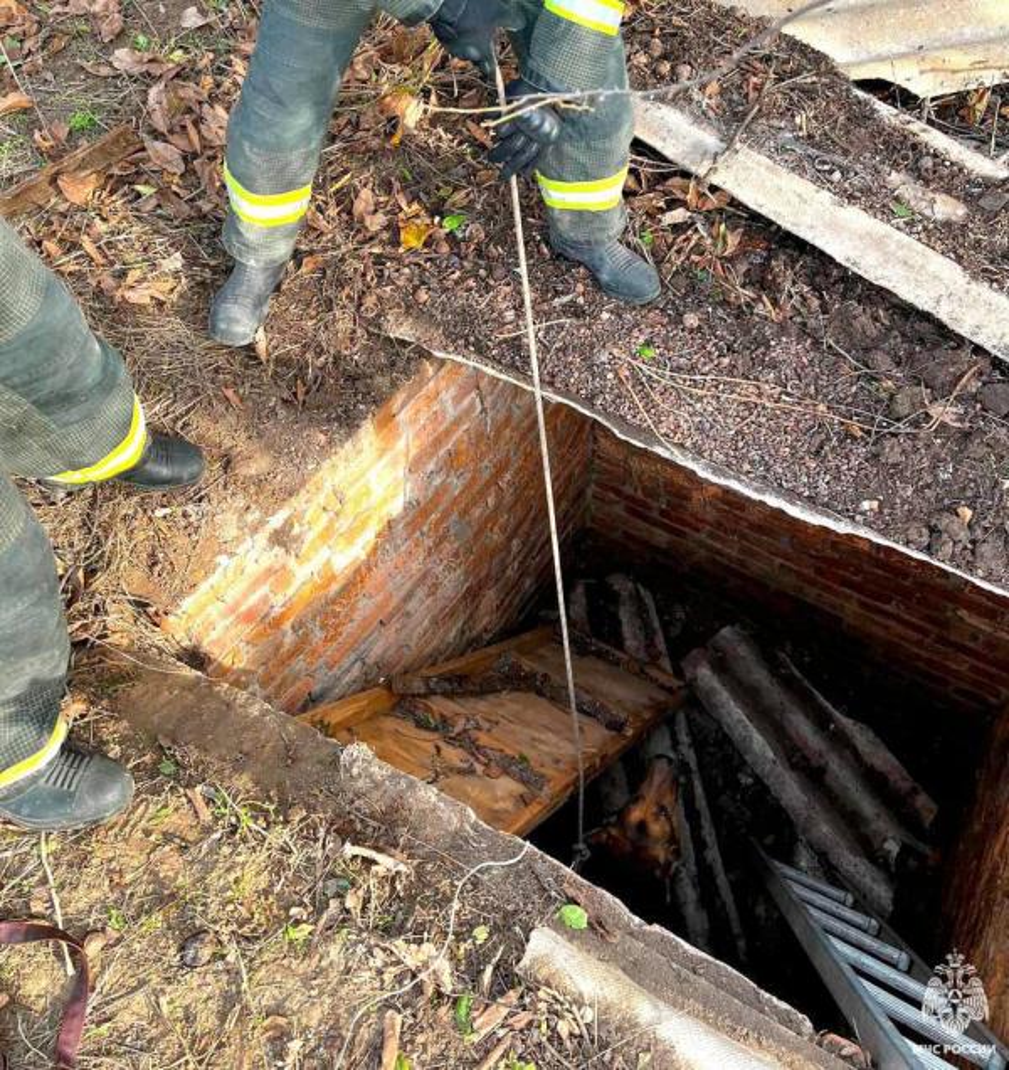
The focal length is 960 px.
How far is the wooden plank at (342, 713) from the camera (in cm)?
334.0
